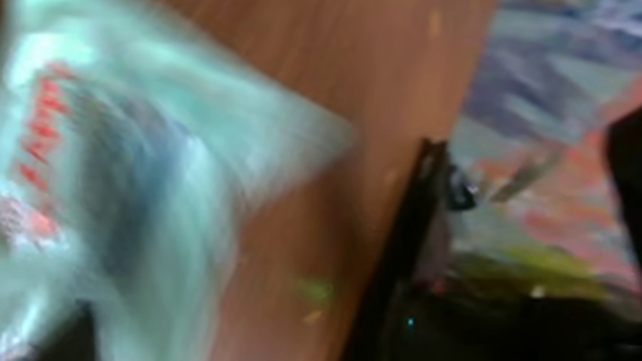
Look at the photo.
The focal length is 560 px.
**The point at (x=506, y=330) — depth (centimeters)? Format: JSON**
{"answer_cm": 34.8}

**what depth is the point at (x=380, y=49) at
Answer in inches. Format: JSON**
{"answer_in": 13.9}

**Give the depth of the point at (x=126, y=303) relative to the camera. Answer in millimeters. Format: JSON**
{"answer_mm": 178}

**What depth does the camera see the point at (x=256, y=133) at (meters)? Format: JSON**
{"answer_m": 0.251}

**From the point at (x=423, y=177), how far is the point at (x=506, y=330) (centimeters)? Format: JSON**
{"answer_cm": 14.2}

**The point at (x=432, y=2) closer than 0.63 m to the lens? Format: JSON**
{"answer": true}

